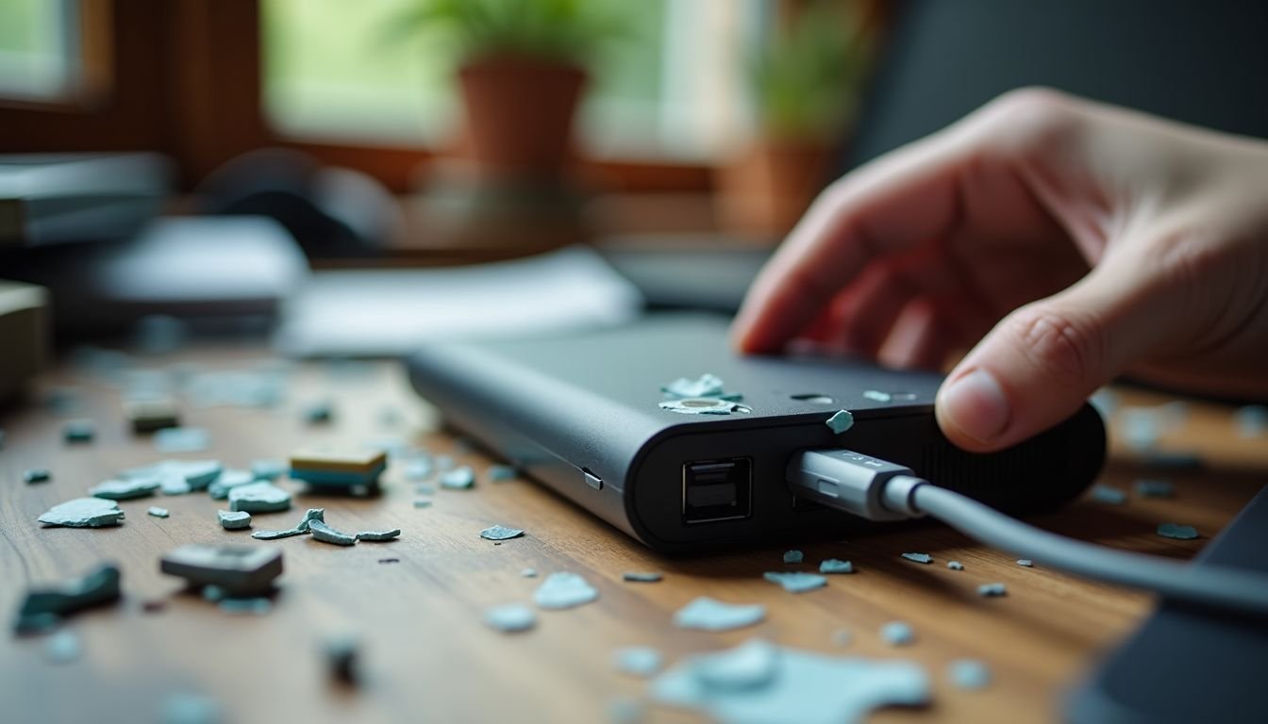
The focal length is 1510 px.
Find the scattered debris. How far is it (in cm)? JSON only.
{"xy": [225, 567], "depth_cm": 27.3}
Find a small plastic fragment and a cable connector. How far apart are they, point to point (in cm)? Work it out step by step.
Small plastic fragment: pixel (67, 599), depth ≈ 26.4 cm
Cable connector: pixel (854, 484), depth ≈ 29.3 cm
Gap in the image plane ≈ 14.3 cm
Depth gap = 29.3 − 26.4 = 2.9 cm
Total distance = √(gap in the image plane² + depth gap²) = √(14.3² + 2.9²) = 14.6 cm
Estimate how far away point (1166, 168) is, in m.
0.372
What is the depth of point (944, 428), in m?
0.318
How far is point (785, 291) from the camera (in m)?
0.437
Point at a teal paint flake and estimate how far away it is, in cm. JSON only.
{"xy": [718, 616], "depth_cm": 26.9}
